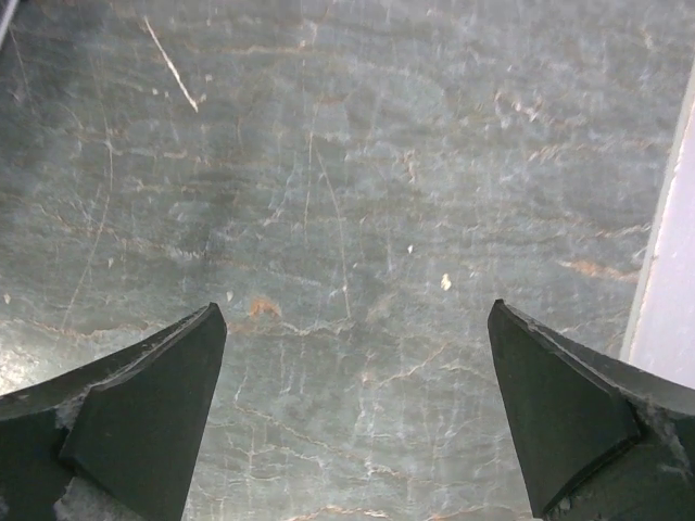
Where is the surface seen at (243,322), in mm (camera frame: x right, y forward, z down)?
(-64, 294, 39)

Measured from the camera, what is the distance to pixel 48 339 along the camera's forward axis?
27.3 cm

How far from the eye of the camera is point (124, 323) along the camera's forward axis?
281 millimetres

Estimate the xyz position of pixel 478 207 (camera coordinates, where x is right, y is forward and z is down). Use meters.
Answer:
(0.094, 0.335, -0.038)

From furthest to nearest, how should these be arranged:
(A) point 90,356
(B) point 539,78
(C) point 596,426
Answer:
(B) point 539,78 → (A) point 90,356 → (C) point 596,426

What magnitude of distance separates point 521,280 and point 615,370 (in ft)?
0.842

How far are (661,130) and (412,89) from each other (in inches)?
8.55

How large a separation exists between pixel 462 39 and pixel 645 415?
34.3 centimetres

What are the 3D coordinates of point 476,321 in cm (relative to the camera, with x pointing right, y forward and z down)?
(9.0, 32.4, 4.3)

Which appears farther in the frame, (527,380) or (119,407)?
(527,380)

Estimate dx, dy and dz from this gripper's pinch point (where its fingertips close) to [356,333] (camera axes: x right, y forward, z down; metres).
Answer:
(0.003, 0.158, 0.031)

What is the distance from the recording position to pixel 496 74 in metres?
0.352

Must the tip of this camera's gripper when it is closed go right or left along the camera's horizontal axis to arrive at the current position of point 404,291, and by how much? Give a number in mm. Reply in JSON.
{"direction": "right", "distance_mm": 36}

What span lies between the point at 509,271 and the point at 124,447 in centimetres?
29.4

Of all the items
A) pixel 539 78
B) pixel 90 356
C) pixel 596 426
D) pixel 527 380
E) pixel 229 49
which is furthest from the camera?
pixel 539 78

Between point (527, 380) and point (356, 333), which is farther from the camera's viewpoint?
point (356, 333)

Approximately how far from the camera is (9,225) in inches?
10.87

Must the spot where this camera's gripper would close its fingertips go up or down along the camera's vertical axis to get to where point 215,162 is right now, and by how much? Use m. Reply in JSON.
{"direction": "up", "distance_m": 0.080}

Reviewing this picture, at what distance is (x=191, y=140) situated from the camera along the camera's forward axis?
30.2 cm

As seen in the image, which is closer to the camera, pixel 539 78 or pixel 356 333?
pixel 356 333

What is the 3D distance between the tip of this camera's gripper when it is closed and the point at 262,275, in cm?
16.1

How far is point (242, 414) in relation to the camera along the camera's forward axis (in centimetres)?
28.7

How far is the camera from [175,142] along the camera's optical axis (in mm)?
300

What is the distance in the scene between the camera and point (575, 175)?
1.164 ft

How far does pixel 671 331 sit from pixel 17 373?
434mm

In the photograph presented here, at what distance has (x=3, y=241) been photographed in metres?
0.274
